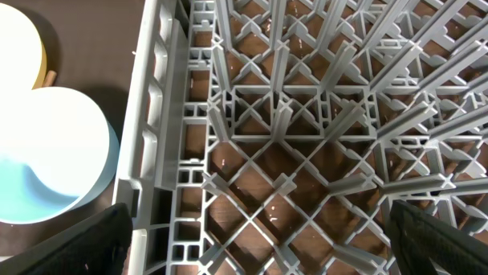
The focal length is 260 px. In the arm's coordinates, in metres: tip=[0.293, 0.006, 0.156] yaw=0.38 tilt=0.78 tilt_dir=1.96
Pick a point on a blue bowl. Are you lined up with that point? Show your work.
Blue bowl: pixel (48, 159)
Spot straight below the gripper: (255, 224)
Gap right in the picture ≈ -0.212 m
Gap up in the picture ≈ 0.059 m
Picture right, in the arm's axes = (cos(yaw), sin(yaw)) = (cos(0.38), sin(0.38)) = (0.929, 0.371)
Picture up, in the arm's axes = (-sin(yaw), cos(yaw)) = (-0.371, 0.929)
Move = gap right × picture right + gap up × picture up = -0.212 × (0.929, 0.371) + 0.059 × (-0.371, 0.929) = (-0.219, -0.024) m
New position = tip + move = (0.293, 0.006) + (-0.219, -0.024) = (0.074, -0.018) m
Length of the move = √((-0.219)² + (-0.024)²) = 0.220 m
Lined up (within 0.02 m)? 0.220 ≥ 0.02, so no
